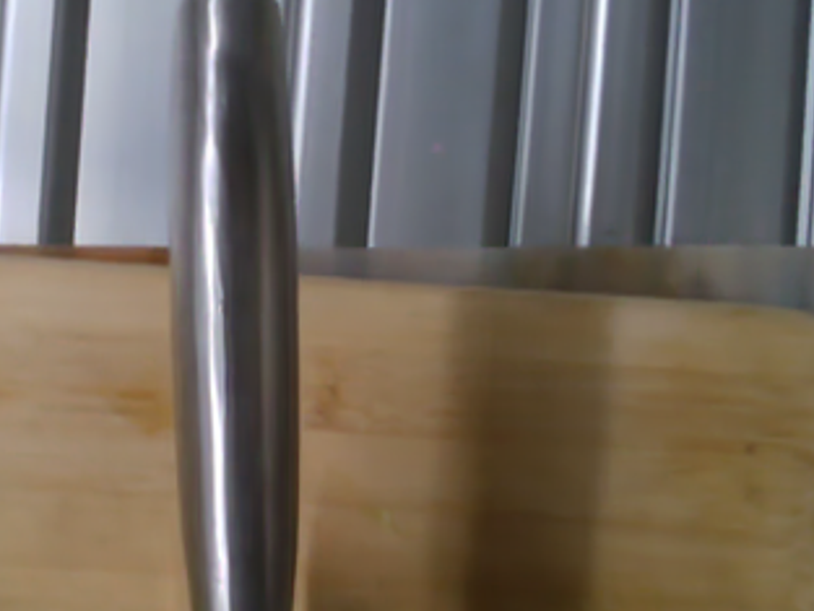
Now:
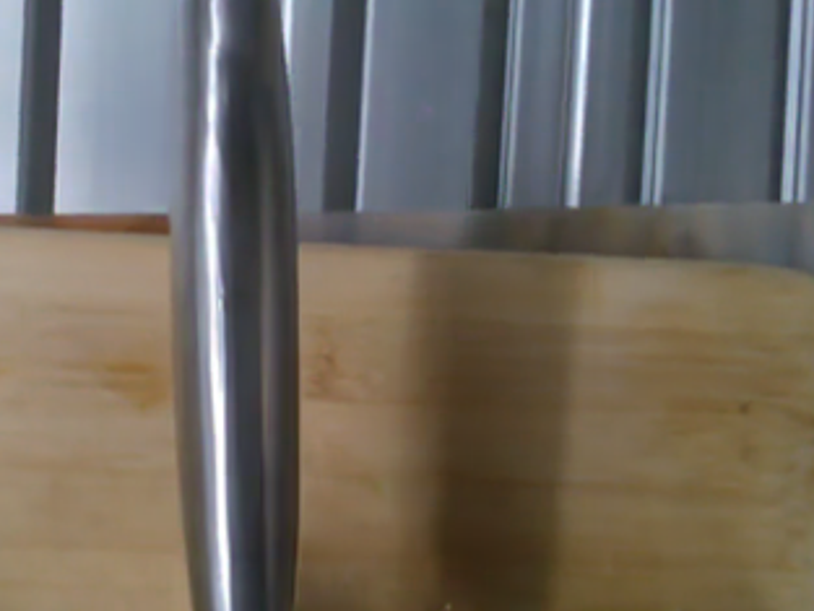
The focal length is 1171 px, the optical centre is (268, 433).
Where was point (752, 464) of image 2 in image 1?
[758, 504]
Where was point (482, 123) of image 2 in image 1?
[494, 163]
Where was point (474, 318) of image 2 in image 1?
[479, 353]
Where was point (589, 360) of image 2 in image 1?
[593, 396]
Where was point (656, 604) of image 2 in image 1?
out of view
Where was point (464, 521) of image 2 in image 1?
[465, 553]
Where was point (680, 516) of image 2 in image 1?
[683, 554]
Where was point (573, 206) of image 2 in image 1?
[583, 245]
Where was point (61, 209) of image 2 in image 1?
[80, 241]
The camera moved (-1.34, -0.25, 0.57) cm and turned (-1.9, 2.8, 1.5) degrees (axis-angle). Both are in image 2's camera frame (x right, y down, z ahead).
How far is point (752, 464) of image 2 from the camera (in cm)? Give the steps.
Same point in image 1: (758, 504)
Lens distortion: small
Corrected for the turn = (758, 504) rotated by (1.9, -2.8, -1.5) degrees = (693, 452)
Shift in x = 693 - 752 = -59 px
Pixels from centre = 693 - 268 = 425 px
Depth = (focal length * move right - pixels from centre * move ahead) / shift = (1171 * (-1.34) - 425 * 0.57) / (-59) = (-1569.14 - 242.25) / (-59) = -1811.39 / (-59) = 30.7 cm
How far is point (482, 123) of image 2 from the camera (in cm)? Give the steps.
Same point in image 1: (494, 163)
Lens distortion: small
Corrected for the turn = (494, 163) rotated by (1.9, -2.8, -1.5) degrees = (429, 119)
Shift in x = 429 - 482 = -53 px
Pixels from centre = 429 - 268 = 161 px
Depth = (focal length * move right - pixels from centre * move ahead) / shift = (1171 * (-1.34) - 161 * 0.57) / (-53) = (-1569.14 - 91.77) / (-53) = -1660.91 / (-53) = 31.3 cm
